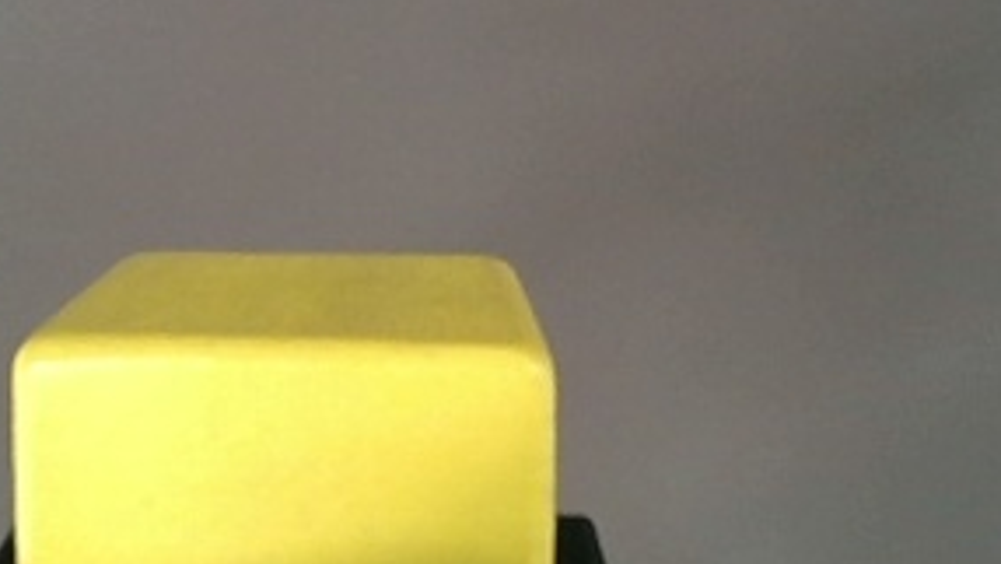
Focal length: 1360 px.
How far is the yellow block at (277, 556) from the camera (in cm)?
12.5
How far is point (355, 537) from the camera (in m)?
0.123
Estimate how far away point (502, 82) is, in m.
0.583
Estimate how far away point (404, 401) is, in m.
0.122
